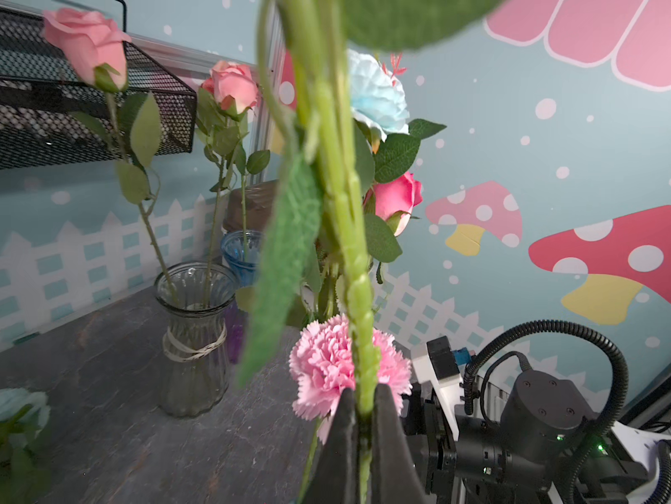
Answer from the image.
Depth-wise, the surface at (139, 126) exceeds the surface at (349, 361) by 14 centimeters.
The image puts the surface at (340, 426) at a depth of 8 centimeters.
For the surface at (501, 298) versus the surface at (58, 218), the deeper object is the surface at (501, 298).
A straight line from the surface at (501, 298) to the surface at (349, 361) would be 57 centimeters long.
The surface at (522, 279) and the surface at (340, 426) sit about 62 centimeters from each other.
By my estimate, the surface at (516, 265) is 55 centimeters from the camera.
